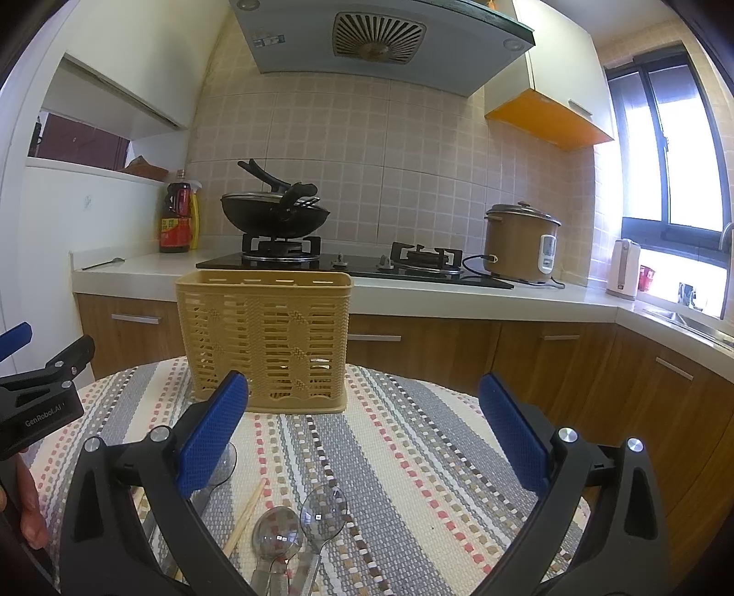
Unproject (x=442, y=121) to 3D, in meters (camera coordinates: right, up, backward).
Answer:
(0.317, 0.724, -0.963)

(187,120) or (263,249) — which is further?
(187,120)

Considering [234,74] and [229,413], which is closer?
[229,413]

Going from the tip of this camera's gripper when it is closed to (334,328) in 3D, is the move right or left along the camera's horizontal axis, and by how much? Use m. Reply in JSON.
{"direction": "left", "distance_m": 0.031}

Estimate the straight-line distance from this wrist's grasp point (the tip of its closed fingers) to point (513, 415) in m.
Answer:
0.07

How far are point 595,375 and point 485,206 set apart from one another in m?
0.79

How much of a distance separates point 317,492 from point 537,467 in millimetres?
190

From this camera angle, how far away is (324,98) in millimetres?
890

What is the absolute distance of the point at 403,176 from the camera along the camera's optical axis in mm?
1005

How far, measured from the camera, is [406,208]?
1036 mm

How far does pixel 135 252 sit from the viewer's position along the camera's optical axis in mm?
649

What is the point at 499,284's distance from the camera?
24.11 inches

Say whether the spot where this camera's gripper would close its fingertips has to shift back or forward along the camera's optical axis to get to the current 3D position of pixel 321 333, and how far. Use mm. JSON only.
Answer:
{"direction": "forward", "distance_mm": 139}

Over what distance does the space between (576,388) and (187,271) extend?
1.05 metres

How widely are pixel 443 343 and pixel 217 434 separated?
50.2 cm

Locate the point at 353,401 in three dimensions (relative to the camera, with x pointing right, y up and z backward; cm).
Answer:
(-1.4, -12.2, -31.9)

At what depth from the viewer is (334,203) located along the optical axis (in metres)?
1.00

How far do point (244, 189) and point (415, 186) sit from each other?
2.147 feet

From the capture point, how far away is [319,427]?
0.881ft

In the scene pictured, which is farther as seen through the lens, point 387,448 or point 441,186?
point 441,186

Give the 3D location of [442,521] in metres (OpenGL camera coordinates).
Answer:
(0.059, -0.171, -0.161)

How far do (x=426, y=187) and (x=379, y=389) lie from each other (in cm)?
89.8

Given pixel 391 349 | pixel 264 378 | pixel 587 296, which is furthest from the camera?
pixel 587 296

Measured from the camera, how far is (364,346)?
50.8 cm

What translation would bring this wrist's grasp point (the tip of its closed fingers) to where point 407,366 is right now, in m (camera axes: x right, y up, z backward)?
(0.080, -0.095, -0.404)

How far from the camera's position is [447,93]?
3.054 ft

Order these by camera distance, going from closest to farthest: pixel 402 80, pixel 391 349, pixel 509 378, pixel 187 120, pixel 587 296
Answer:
pixel 391 349 < pixel 509 378 < pixel 587 296 < pixel 187 120 < pixel 402 80
